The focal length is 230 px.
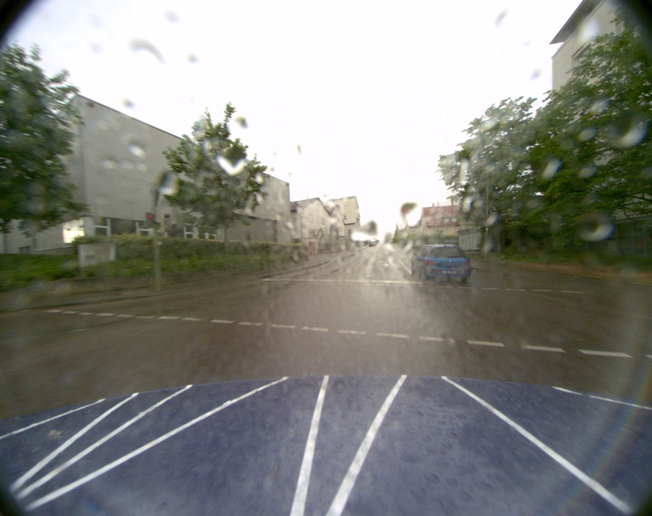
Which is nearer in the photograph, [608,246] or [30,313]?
[30,313]

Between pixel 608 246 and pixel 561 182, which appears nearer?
pixel 561 182

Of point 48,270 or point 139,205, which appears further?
point 139,205

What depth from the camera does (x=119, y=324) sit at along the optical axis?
546 cm

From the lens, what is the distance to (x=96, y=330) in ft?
16.8

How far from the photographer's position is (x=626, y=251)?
40.6 ft

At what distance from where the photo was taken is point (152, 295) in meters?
8.61

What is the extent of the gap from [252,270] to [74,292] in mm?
7133

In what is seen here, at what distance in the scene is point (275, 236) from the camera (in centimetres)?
3232

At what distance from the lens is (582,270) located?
903cm

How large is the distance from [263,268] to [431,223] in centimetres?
4892

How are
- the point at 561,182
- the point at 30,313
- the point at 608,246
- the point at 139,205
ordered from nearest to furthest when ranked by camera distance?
the point at 30,313, the point at 561,182, the point at 608,246, the point at 139,205

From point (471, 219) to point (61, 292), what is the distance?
22690 mm

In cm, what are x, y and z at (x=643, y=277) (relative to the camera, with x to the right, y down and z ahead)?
(1072, 55, 777)

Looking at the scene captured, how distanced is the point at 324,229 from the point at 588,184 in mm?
40544

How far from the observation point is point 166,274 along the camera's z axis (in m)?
10.3

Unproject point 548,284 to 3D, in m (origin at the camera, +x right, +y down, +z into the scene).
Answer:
(7.91, 0.85, 8.20)

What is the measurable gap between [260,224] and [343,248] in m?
15.6

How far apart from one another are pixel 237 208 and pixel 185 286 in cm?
645

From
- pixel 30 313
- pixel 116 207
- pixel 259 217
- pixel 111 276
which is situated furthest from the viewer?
pixel 259 217

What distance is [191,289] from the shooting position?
31.8ft

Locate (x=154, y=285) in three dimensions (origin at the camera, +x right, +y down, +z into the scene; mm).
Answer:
(-7317, 1066, 9721)

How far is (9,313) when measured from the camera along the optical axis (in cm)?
667
